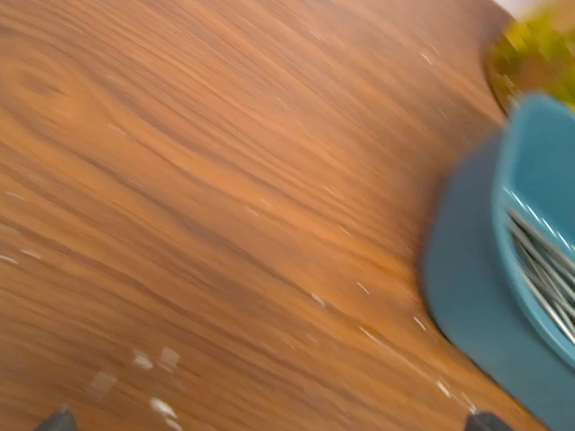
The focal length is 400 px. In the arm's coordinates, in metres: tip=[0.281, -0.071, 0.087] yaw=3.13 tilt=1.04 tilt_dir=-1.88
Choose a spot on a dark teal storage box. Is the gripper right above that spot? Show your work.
Dark teal storage box: at (471, 278)
Spot straight below the gripper: (183, 422)
Offset right in the picture ~ 0.117 m
Offset up in the picture ~ 0.054 m
Picture right, in the arm's axes = (cos(yaw), sin(yaw)) = (cos(3.13), sin(3.13)) = (-1.000, 0.012)
Picture up, in the arm's axes = (-sin(yaw), cos(yaw)) = (-0.012, -1.000)
Move = offset right * picture right + offset up * picture up = 0.117 * (-1.000, 0.012) + 0.054 * (-0.012, -1.000) = (-0.118, -0.053) m
New position = tip + move = (0.281, -0.071) + (-0.118, -0.053) = (0.163, -0.124) m
Length of the move = sqrt((-0.118)**2 + (-0.053)**2) = 0.129 m
Lined up (within 0.02 m)? 0.129 >= 0.02, so no
